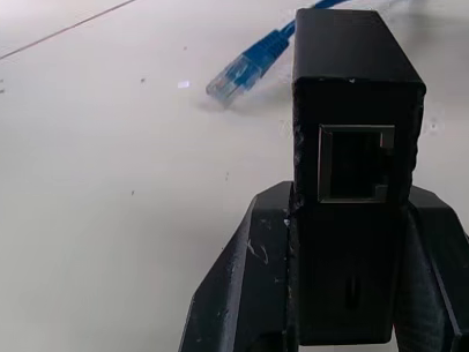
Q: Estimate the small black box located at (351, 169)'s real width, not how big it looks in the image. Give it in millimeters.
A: 19 millimeters
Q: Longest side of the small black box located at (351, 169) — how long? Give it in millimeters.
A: 69 millimeters
